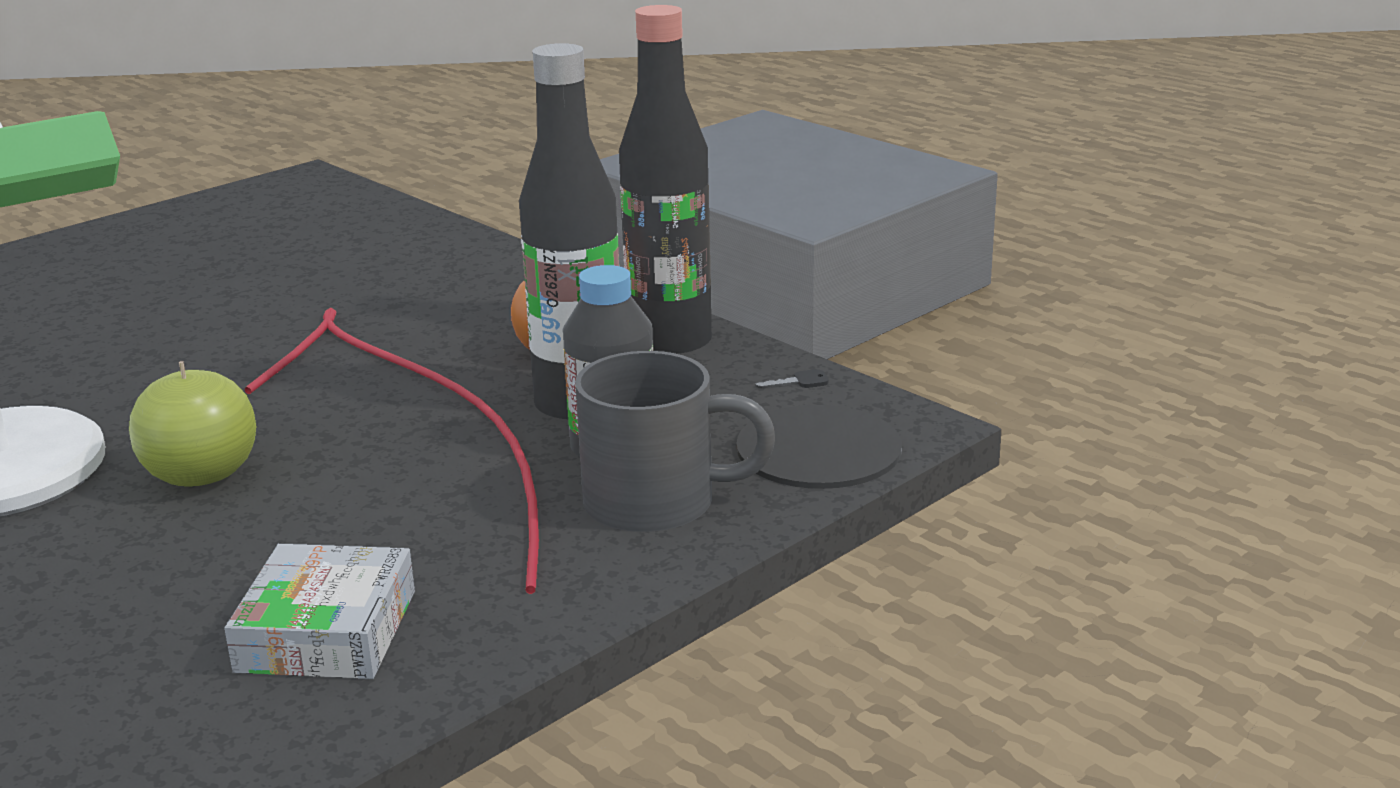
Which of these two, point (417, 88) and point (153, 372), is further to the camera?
point (417, 88)

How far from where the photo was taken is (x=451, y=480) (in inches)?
37.57

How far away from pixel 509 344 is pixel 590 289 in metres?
0.21

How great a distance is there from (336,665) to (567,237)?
0.31 meters

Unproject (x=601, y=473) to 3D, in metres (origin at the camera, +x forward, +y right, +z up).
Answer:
(0.889, -0.055, -0.044)

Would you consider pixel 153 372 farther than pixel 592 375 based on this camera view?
Yes

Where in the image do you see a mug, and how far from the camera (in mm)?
[655,444], 873 mm

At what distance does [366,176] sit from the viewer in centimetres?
344.6

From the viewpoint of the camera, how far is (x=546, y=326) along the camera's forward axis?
1.00 m

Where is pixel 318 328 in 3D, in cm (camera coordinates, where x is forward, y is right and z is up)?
(114.7, -27.4, 4.7)

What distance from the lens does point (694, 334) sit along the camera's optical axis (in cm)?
110.7

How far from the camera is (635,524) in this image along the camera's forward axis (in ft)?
2.94

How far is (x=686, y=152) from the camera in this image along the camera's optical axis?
3.442 ft

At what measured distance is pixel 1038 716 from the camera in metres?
1.74

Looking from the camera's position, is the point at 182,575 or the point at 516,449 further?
the point at 516,449

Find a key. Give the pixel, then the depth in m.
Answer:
(800, 379), 1.060 m

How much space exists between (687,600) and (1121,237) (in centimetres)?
236.2

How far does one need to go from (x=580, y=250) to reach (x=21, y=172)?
1.250 feet

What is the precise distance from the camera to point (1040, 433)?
2324 millimetres
